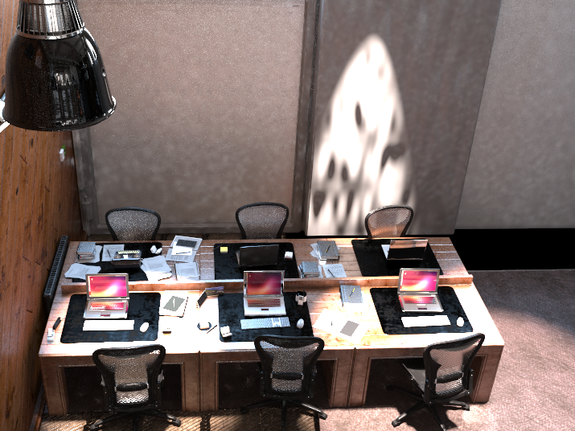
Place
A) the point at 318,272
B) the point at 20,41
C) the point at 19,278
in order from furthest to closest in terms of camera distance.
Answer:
the point at 318,272, the point at 19,278, the point at 20,41

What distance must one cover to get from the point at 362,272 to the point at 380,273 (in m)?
0.19

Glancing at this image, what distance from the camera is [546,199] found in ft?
30.8

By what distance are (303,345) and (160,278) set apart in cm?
180

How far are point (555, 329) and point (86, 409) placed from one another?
4.96 m

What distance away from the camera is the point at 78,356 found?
6.08 meters

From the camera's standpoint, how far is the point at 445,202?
888 cm

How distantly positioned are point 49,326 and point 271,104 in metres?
3.59

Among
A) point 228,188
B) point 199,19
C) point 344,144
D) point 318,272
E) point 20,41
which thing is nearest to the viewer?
point 20,41

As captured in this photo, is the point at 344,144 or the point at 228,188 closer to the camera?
the point at 344,144

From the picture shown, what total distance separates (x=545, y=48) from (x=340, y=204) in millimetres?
2969

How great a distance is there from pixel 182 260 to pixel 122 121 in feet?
6.59

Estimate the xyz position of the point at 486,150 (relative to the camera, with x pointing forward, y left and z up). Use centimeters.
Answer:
(893, -247, 80)

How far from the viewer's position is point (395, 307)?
6.84 m

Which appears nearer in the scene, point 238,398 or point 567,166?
point 238,398

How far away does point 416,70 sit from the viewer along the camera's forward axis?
7.91 m

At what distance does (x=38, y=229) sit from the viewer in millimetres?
6511

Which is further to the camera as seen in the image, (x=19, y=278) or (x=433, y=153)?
(x=433, y=153)

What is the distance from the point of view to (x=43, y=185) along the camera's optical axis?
22.0 ft

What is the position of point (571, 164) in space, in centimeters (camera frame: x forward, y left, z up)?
(916, -360, 65)

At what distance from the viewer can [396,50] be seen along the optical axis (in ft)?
25.5

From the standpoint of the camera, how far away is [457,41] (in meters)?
7.78

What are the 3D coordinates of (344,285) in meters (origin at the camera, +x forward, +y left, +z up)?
(7.07, -0.56, -0.69)
